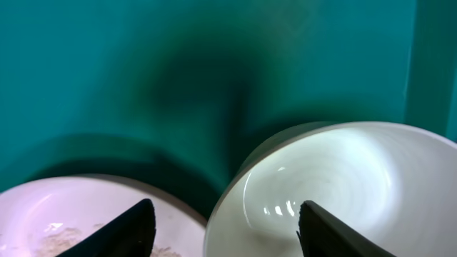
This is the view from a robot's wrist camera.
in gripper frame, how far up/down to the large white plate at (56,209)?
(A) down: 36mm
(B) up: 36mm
A
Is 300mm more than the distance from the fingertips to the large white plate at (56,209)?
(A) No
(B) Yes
B
